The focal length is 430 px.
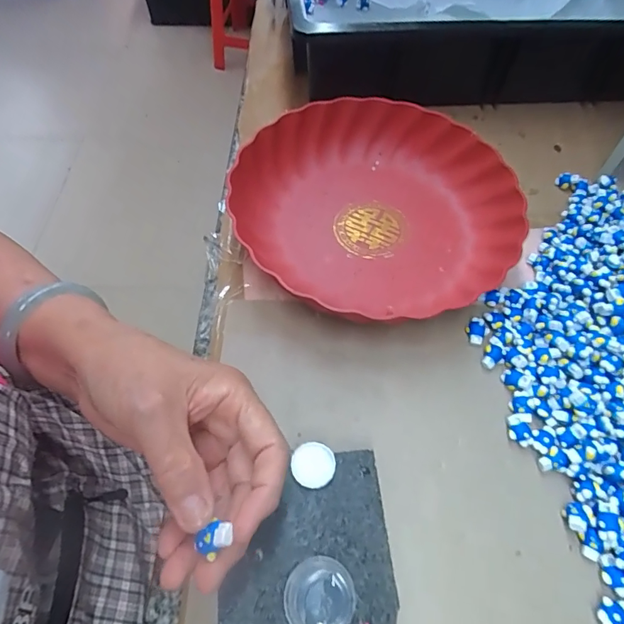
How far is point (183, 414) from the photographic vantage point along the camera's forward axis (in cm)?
20.7

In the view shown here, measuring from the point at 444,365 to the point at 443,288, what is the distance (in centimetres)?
7.1

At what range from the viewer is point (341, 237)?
0.393 m

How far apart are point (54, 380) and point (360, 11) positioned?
656mm

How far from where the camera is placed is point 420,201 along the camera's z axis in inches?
17.03

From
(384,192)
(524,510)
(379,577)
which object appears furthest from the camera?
(384,192)

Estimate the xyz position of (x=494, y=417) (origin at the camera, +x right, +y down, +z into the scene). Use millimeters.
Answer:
(133, 77, 304)

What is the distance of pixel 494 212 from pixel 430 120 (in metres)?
0.117

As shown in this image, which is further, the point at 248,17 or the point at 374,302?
the point at 248,17

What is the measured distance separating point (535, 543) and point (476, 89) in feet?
1.703

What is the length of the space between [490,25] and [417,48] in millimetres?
76

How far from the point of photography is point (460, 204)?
0.418 meters

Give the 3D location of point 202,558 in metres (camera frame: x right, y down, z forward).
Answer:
(-0.048, 0.109, 0.192)

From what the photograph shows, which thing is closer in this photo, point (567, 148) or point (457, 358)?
point (457, 358)

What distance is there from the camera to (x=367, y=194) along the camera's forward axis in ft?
1.437

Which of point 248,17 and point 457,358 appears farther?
point 248,17

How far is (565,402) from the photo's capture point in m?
0.292

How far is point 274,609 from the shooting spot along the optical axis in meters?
0.231

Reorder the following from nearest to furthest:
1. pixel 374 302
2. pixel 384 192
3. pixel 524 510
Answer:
pixel 524 510
pixel 374 302
pixel 384 192

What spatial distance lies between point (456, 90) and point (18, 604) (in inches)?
25.12

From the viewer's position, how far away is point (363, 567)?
243 mm

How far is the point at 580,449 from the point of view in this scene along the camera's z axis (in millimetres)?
274

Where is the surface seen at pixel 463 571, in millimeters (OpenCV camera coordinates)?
(93, 159, 257)
